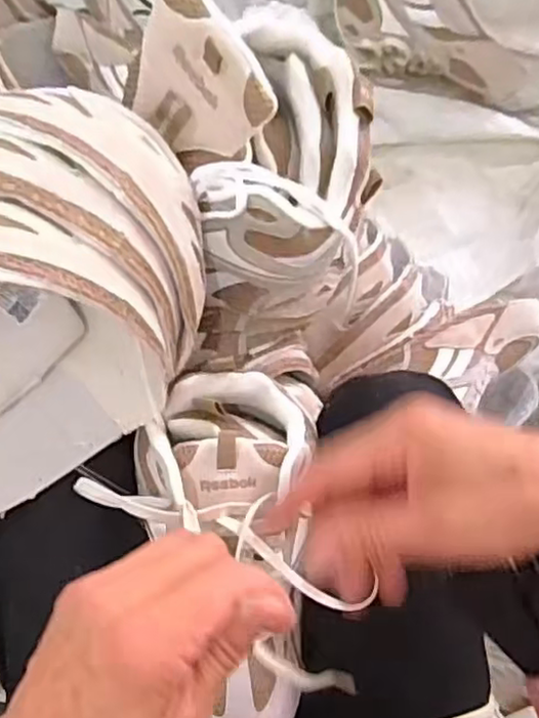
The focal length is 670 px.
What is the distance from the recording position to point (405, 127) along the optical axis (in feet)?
3.013

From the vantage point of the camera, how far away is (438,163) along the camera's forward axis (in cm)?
95.7

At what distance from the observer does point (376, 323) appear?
62.7 cm

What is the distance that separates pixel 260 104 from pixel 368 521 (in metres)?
0.258

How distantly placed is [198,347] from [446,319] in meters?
0.244

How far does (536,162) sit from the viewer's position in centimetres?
95.8

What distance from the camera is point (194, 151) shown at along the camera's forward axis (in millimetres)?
439

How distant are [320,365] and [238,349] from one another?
127 mm

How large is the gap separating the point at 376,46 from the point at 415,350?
486 mm

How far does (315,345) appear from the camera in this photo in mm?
630

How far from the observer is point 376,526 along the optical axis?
0.258 metres

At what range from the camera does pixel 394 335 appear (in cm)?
62.3

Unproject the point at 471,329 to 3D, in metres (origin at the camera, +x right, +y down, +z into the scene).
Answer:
(0.178, -0.017, 0.627)

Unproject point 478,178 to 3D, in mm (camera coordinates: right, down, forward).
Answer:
(261, -207, 950)

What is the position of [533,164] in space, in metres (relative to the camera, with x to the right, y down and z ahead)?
(0.332, -0.225, 0.959)

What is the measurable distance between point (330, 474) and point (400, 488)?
2.9cm

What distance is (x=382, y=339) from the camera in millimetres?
623
